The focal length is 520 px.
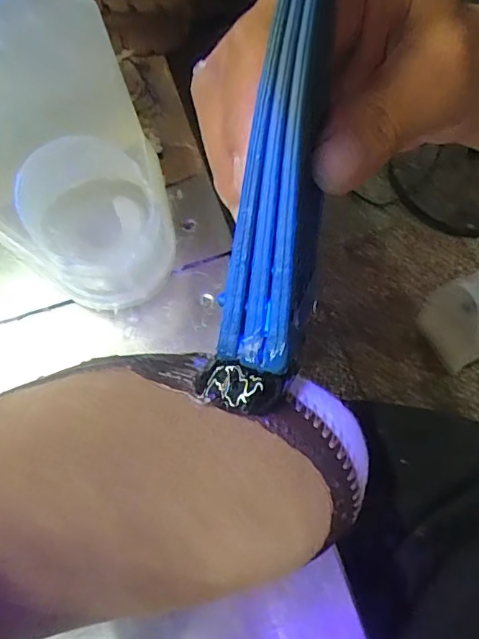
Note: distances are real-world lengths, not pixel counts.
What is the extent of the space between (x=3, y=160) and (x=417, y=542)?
41.5 centimetres

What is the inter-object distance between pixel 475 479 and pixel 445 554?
7.7cm

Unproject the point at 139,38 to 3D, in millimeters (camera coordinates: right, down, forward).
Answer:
(-95, -272, 514)

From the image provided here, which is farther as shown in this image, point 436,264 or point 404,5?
point 436,264

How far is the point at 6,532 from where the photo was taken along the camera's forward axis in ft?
0.539

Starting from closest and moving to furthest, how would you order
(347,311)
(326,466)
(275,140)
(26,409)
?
(275,140), (326,466), (26,409), (347,311)

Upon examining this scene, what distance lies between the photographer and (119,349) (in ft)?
1.361

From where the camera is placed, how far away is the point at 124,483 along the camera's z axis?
16.5 cm

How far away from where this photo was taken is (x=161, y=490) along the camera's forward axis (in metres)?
0.164

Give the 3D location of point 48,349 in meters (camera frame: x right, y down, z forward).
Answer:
(-0.145, 0.023, 0.416)

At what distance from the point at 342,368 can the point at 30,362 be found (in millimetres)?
775

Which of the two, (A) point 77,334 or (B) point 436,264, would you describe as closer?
(A) point 77,334

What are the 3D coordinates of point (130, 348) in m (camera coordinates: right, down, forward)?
(-0.083, 0.023, 0.414)

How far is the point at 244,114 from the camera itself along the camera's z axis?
0.152 metres

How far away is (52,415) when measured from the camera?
0.578 feet

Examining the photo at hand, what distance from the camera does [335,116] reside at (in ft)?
0.512

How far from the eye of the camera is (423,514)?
42.4 cm

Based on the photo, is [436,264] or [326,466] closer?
[326,466]

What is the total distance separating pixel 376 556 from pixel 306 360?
66.8cm

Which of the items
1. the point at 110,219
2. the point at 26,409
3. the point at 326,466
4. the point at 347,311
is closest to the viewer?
the point at 326,466

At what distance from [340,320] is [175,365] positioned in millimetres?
989

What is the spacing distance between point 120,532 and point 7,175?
29.4cm

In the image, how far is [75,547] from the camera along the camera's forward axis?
167mm
